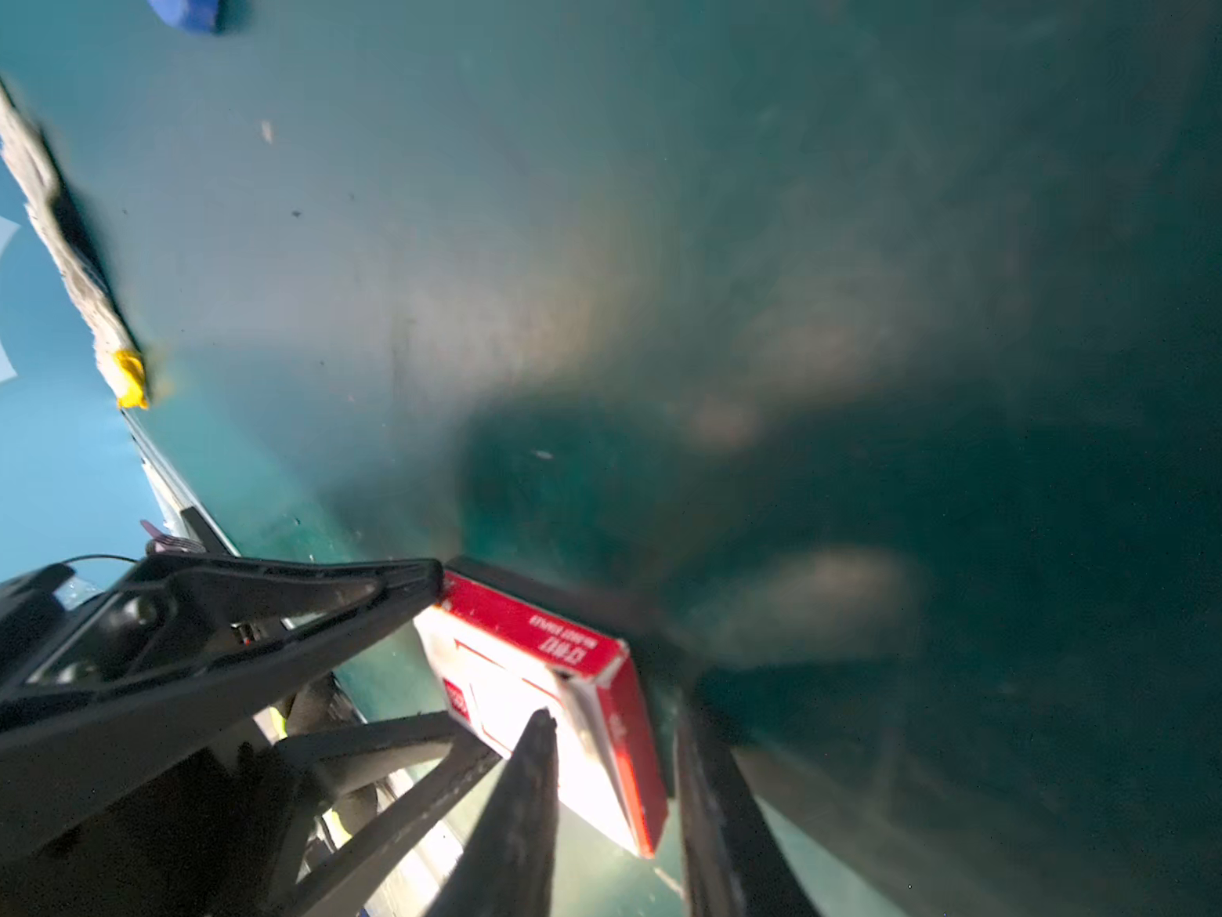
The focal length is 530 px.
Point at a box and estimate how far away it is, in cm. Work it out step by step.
Pixel: (513, 657)
Edges: (439, 601), (660, 776)
Size in the image = √((660 − 439)² + (776 − 601)²) = 282 px
Real size ≈ 5.9 cm
Distance from the camera = focal length × real size / size in the image = 530 × 5.9 / 282 = 11.1 cm
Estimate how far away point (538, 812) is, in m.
0.071
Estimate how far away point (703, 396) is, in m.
0.073
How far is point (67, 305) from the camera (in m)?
0.499
